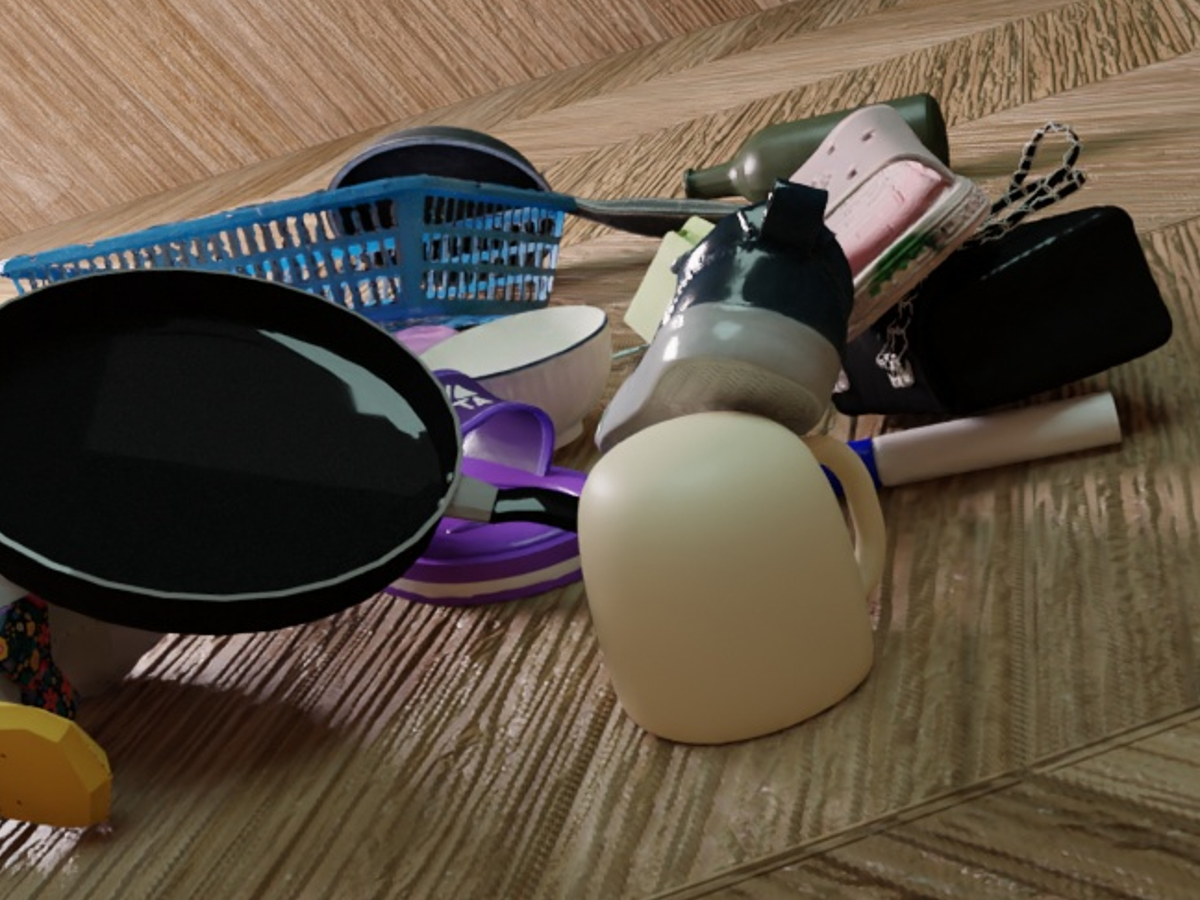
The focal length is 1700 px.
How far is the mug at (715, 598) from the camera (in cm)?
61.9
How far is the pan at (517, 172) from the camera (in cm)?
133.7
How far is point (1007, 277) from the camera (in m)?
0.737
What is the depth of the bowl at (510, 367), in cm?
96.2
